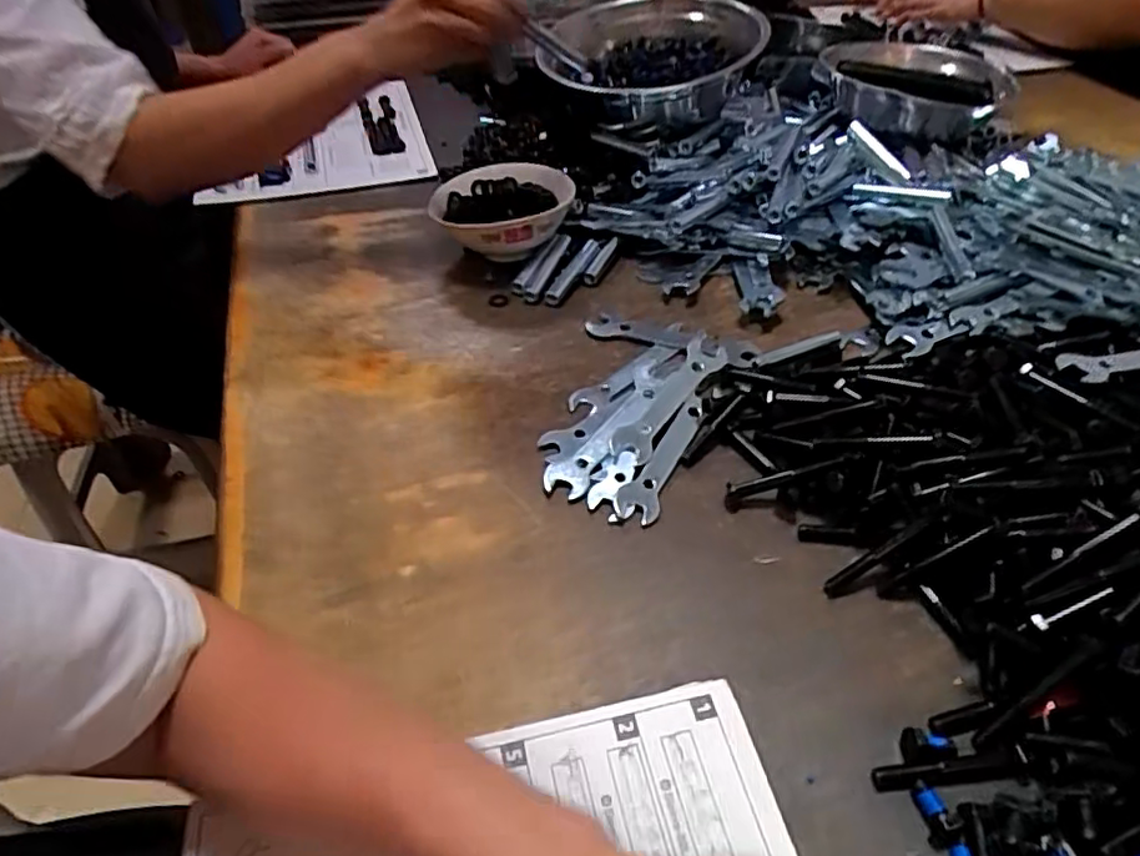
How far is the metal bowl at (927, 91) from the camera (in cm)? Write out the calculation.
Endpoints: (814, 69), (1015, 90)
Actual size ≈ 24.5 cm
Size in pixels = √((1015 − 814)² + (90 − 69)²) = 202 px
Focal length ≈ 720 px
Distance = focal length × actual size ÷ size in pixels = 720 × 24.5 ÷ 202 = 87.3 cm
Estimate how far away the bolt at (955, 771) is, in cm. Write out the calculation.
Endpoints: (872, 782), (1021, 762)
Actual size ≈ 7.8 cm
Size in pixels = √((1021 − 872)² + (782 − 762)²) = 150 px
Distance = focal length × actual size ÷ size in pixels = 720 × 7.8 ÷ 150 = 37.4 cm
